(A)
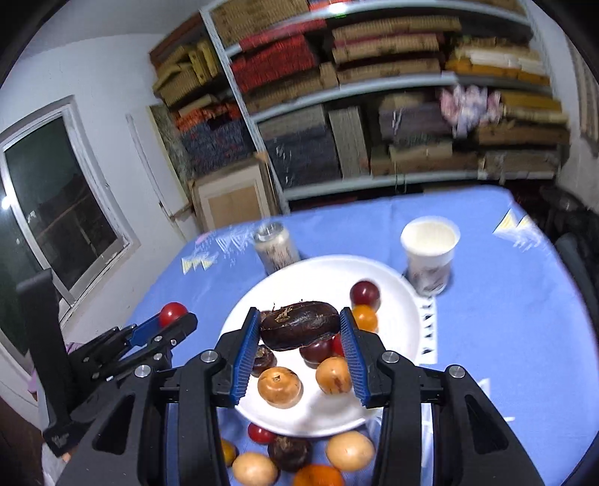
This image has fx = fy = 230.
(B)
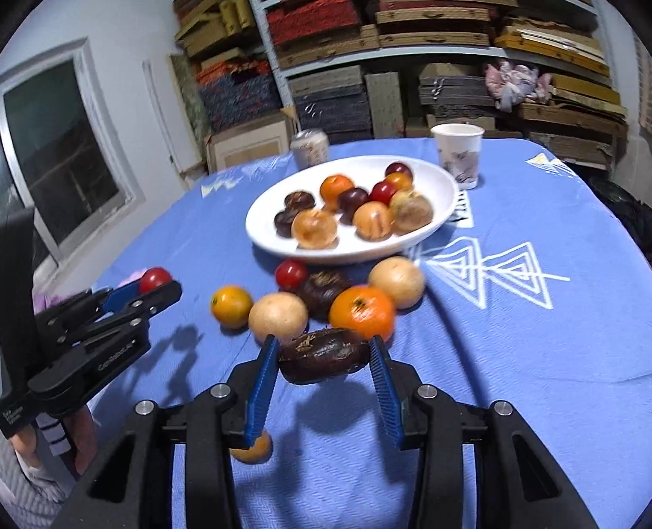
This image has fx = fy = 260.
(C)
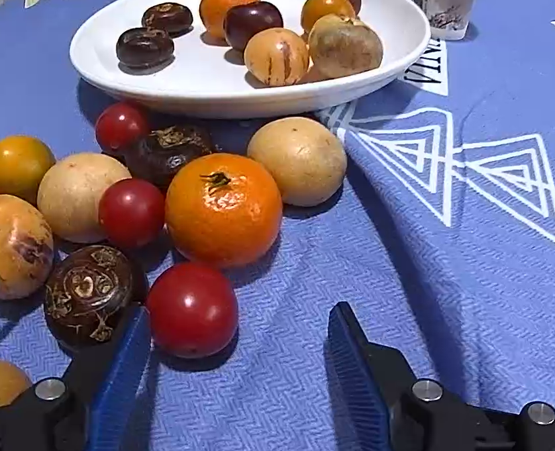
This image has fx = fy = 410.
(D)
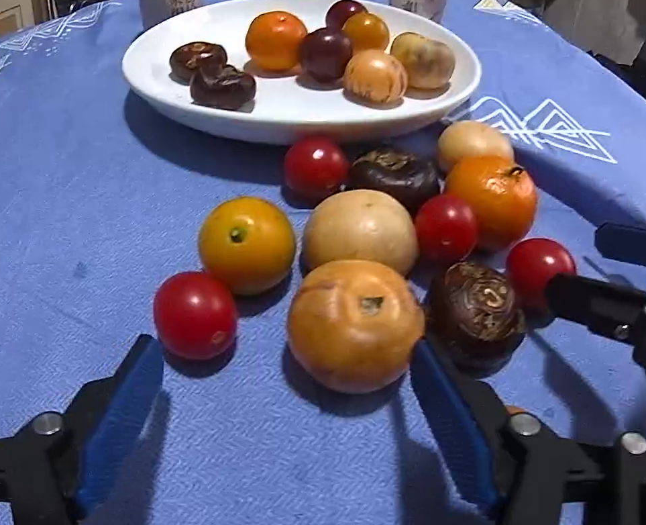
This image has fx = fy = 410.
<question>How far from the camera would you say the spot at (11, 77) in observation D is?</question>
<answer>30.6 centimetres</answer>
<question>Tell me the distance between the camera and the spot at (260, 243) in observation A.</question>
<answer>36.5 centimetres</answer>
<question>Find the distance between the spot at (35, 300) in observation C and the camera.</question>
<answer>14.8 centimetres</answer>
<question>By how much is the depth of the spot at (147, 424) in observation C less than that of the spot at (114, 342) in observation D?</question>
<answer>2.6 centimetres</answer>
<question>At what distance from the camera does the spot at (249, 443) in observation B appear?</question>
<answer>5.9 centimetres</answer>
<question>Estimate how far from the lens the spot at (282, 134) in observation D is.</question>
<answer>19.0 centimetres</answer>
